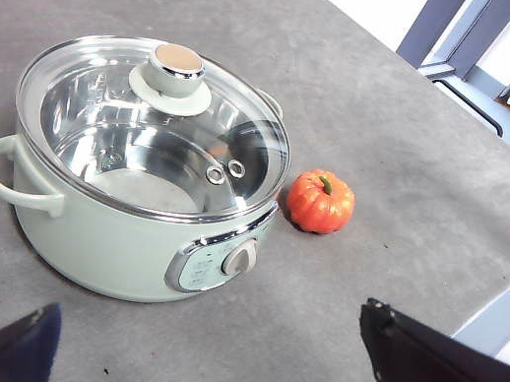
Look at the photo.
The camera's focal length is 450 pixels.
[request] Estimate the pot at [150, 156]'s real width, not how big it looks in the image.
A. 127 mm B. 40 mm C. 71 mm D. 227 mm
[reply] D
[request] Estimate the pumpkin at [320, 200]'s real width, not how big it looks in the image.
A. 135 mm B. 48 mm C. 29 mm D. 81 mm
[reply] D
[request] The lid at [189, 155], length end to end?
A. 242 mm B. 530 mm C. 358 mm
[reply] A
